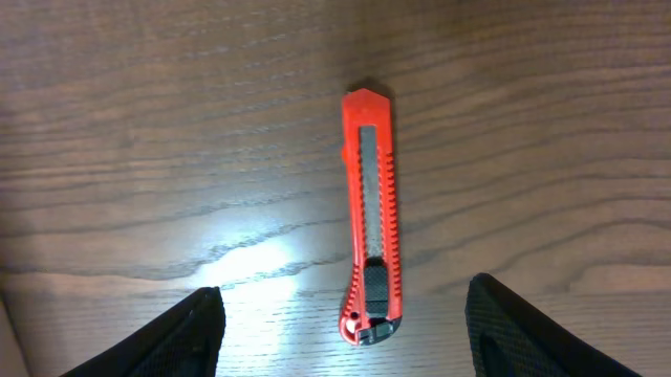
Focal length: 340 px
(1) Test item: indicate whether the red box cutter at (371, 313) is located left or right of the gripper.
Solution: Right.
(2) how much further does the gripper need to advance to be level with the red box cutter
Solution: 3.0 inches.
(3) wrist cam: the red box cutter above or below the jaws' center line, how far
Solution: Down 3.0 inches.
